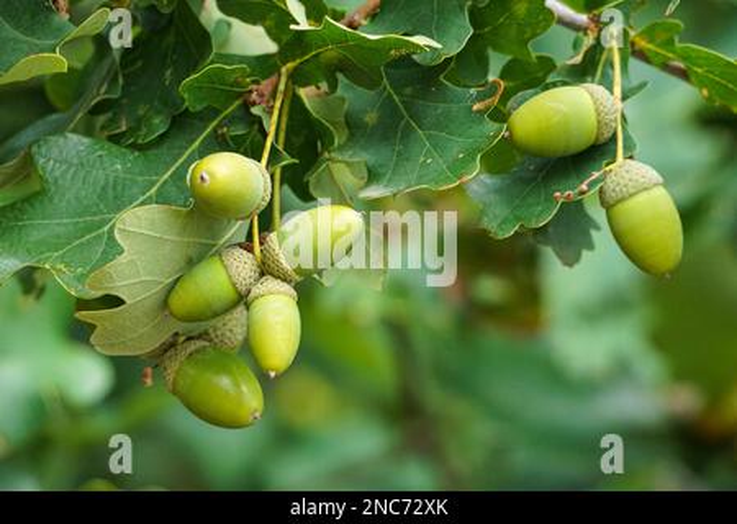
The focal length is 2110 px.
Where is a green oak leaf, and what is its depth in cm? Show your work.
Location: (151, 274)
Edges: (100, 351), (195, 210)
Span in pixels = sqrt((195 - 100)^2 + (351 - 210)^2) = 170 px
Physical span ≈ 4.1 cm
Distance = focal length * physical span / span in pixels = 2110 * 4.1 / 170 = 50.9 cm
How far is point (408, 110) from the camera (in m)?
0.54
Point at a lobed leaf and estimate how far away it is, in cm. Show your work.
Location: (415, 131)
Edges: (348, 125), (497, 140)
Span in pixels = sqrt((497 - 348)^2 + (140 - 125)^2) = 150 px
Physical span ≈ 3.8 cm
Distance = focal length * physical span / span in pixels = 2110 * 3.8 / 150 = 53.5 cm
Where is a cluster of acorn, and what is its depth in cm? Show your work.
Location: (241, 293)
Edges: (208, 421), (267, 172)
Span in pixels = sqrt((267 - 208)^2 + (421 - 172)^2) = 256 px
Physical span ≈ 6.2 cm
Distance = focal length * physical span / span in pixels = 2110 * 6.2 / 256 = 51.1 cm
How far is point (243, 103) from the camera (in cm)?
54.7
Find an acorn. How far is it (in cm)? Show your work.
Location: (642, 216)
Edges: (619, 164), (667, 274)
Span in pixels = sqrt((667 - 619)^2 + (274 - 164)^2) = 120 px
Physical span ≈ 2.9 cm
Distance = focal length * physical span / span in pixels = 2110 * 2.9 / 120 = 51.0 cm
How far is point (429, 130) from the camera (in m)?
0.54
